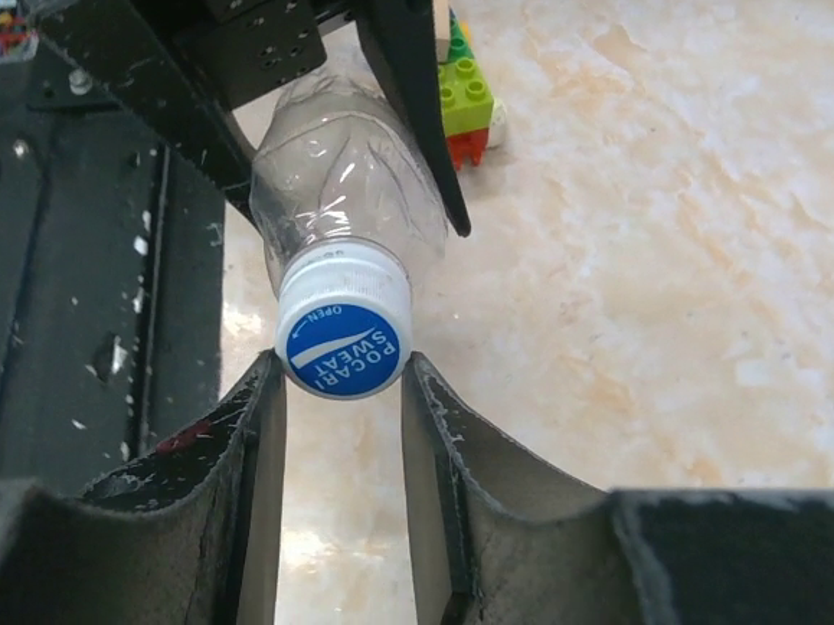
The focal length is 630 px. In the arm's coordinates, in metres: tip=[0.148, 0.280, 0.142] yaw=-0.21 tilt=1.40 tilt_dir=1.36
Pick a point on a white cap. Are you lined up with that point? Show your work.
White cap: pixel (344, 287)
Spot straight below the gripper: (348, 369)
Error right in the picture ≈ 0.000 m
Error up in the picture ≈ 0.007 m
Picture right, in the arm's axes = (cos(yaw), sin(yaw)) = (cos(-0.21), sin(-0.21)) = (0.978, -0.208)
Picture up, in the arm's axes = (-sin(yaw), cos(yaw)) = (0.208, 0.978)
Move = error right × picture right + error up × picture up = 0.000 × (0.978, -0.208) + 0.007 × (0.208, 0.978) = (0.001, 0.007) m
Goal = tip + move = (0.148, 0.280) + (0.001, 0.007) = (0.149, 0.287) m
Length of the move = √(0.001² + 0.007²) = 0.007 m
Lined up (within 0.02 m)? 0.007 < 0.02, so yes
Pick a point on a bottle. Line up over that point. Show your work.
Bottle: pixel (344, 199)
Spot straight below the gripper: (348, 369)
Error right in the picture ≈ -0.001 m
Error up in the picture ≈ 0.040 m
Picture right, in the arm's axes = (cos(yaw), sin(yaw)) = (cos(-0.21), sin(-0.21)) = (0.978, -0.208)
Picture up, in the arm's axes = (-sin(yaw), cos(yaw)) = (0.208, 0.978)
Move = error right × picture right + error up × picture up = -0.001 × (0.978, -0.208) + 0.040 × (0.208, 0.978) = (0.007, 0.039) m
Goal = tip + move = (0.148, 0.280) + (0.007, 0.039) = (0.155, 0.319) m
Length of the move = √(0.007² + 0.039²) = 0.040 m
Lined up before moving (within 0.02 m)? 0.040 ≥ 0.02, so no
